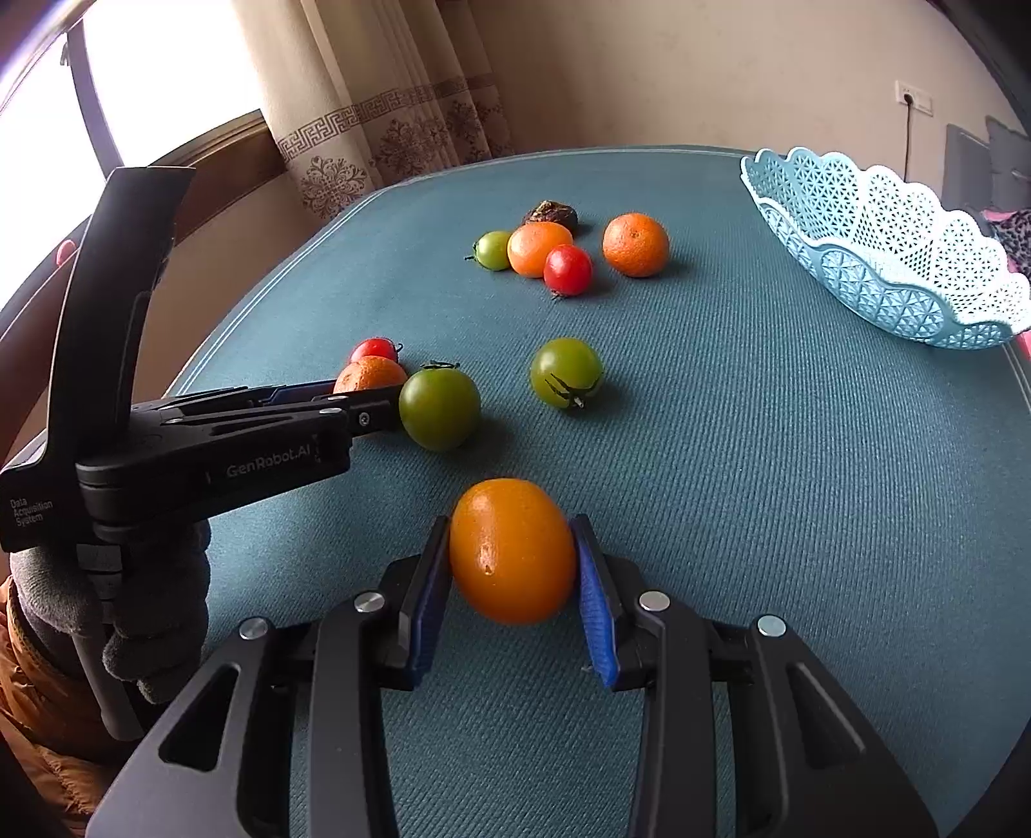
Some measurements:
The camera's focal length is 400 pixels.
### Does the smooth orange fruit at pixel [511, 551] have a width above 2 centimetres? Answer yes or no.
yes

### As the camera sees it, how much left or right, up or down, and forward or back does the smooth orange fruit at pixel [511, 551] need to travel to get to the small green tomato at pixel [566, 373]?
right: 2.1 centimetres; up: 5.2 centimetres; forward: 5.5 centimetres

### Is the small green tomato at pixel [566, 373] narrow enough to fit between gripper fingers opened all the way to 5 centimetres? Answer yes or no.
yes

